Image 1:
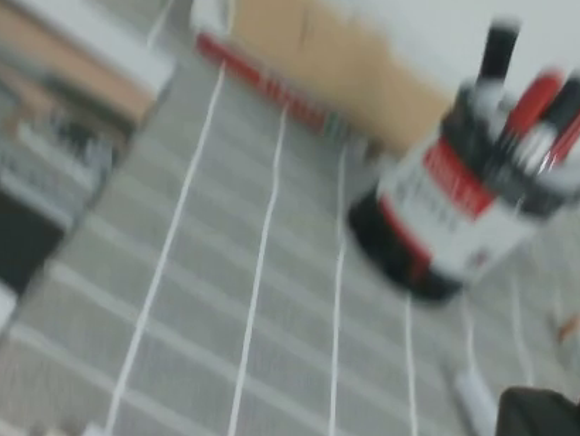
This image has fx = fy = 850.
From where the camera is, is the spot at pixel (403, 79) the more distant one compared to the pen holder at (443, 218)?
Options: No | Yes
Yes
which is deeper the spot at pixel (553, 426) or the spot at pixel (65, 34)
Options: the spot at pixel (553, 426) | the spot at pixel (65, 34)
the spot at pixel (65, 34)
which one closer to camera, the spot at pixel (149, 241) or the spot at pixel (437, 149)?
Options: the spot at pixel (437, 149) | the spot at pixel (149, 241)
the spot at pixel (149, 241)
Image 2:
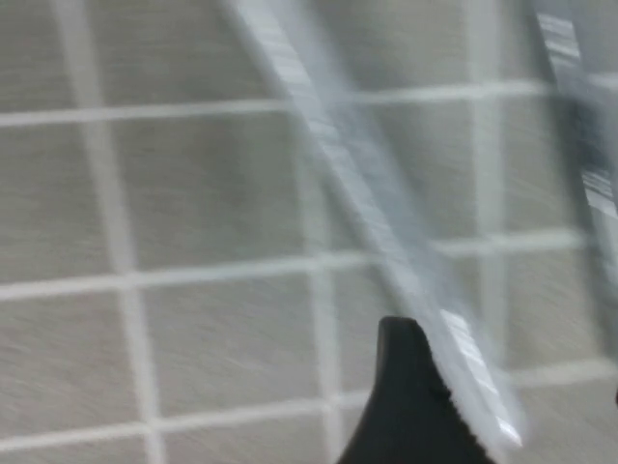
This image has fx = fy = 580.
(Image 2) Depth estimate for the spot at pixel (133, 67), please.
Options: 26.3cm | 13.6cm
13.6cm
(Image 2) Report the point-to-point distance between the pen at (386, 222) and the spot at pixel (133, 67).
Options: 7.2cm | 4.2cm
7.2cm
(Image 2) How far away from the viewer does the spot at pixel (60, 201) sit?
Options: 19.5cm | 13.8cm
13.8cm
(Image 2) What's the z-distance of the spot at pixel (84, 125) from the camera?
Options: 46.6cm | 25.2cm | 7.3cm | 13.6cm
13.6cm
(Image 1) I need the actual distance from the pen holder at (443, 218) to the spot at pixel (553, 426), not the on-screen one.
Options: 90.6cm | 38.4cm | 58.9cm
38.4cm
